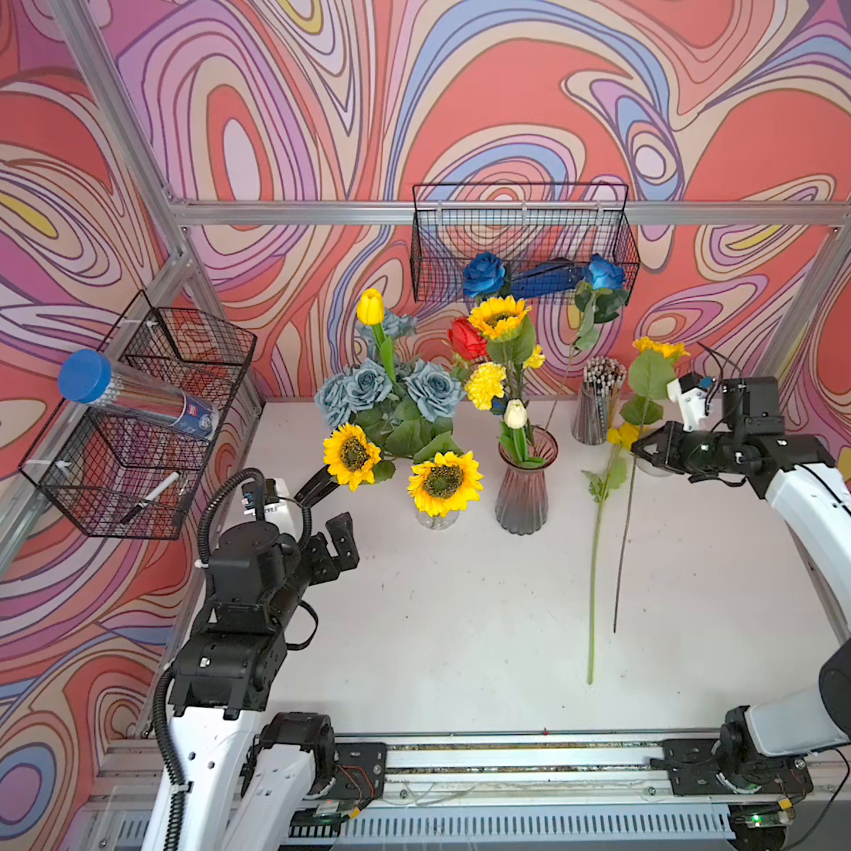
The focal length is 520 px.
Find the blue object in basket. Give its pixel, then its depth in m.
(556, 276), 0.908 m
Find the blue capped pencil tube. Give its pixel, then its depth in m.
(87, 375), 0.640 m
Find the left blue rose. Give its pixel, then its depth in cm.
(484, 274), 75.5 cm
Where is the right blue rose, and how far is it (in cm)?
(601, 295), 77.6 cm
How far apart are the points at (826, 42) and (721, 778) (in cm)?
106.5
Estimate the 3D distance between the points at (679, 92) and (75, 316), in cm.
94.0
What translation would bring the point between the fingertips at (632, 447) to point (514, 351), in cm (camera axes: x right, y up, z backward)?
-19.2, 14.2, 6.1
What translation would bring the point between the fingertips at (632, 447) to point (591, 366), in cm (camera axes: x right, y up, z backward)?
-2.5, 16.0, -19.8
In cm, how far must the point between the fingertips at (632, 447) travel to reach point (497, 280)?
33.4
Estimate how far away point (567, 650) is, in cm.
86.4
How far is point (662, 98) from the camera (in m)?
0.809
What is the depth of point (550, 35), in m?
0.751
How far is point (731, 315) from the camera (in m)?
1.098
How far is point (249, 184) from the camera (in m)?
0.885
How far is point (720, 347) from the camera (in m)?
1.167
